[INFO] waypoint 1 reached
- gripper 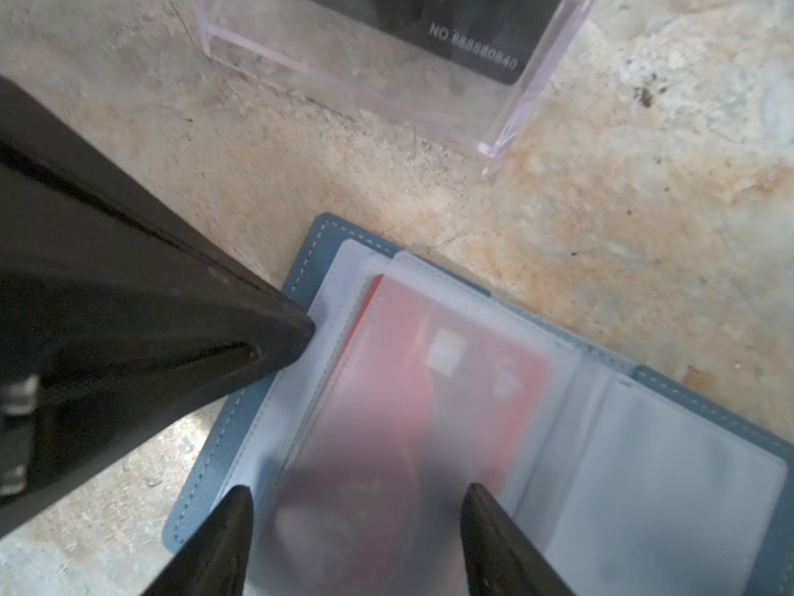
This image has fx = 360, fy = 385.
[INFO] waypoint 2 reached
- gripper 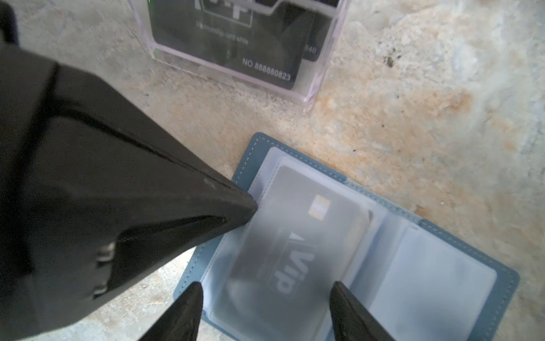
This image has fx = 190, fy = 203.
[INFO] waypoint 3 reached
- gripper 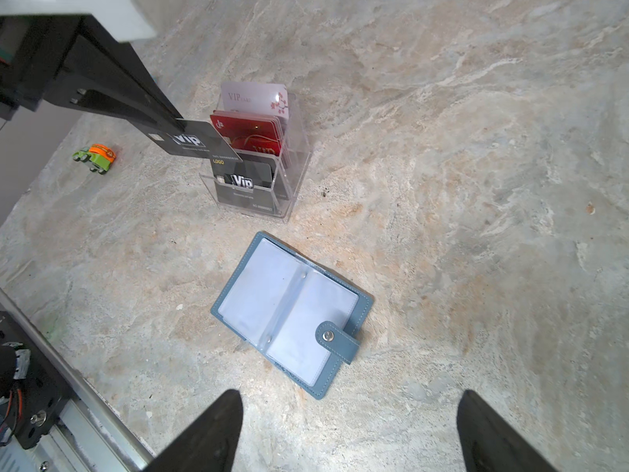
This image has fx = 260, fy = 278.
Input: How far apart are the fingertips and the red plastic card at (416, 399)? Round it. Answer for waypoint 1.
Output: 3 cm from the fingertips.
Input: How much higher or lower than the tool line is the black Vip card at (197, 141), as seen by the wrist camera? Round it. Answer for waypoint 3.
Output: The black Vip card at (197, 141) is 7 cm up.
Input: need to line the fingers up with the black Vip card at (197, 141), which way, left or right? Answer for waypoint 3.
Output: I'd say left.
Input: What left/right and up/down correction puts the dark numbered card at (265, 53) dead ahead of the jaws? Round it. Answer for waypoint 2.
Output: Needs 0 cm to the right and 10 cm up to point at the dark numbered card at (265, 53).
